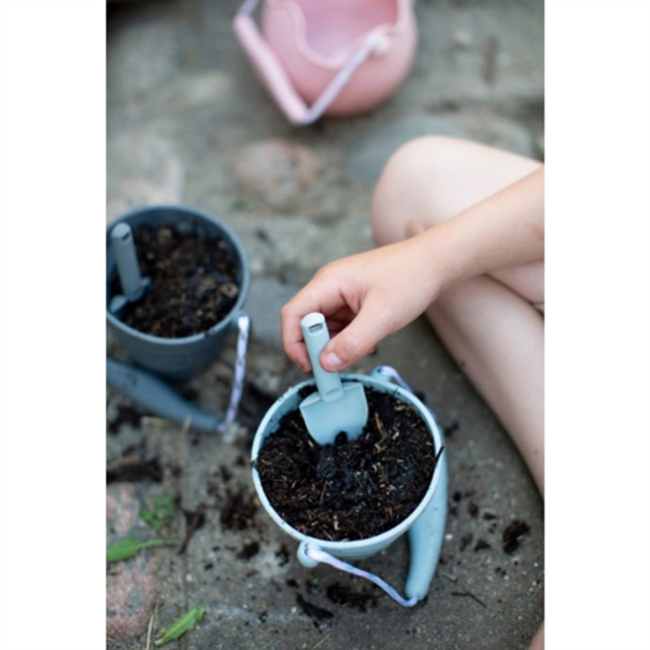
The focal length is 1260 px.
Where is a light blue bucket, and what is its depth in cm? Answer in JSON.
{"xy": [415, 524], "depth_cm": 90.1}
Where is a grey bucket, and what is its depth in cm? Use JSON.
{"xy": [185, 347], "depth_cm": 93.6}
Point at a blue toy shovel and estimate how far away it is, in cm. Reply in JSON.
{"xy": [330, 392], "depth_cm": 83.5}
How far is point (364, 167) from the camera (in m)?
1.18
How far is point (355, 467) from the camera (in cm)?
83.2
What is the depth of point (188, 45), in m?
1.28
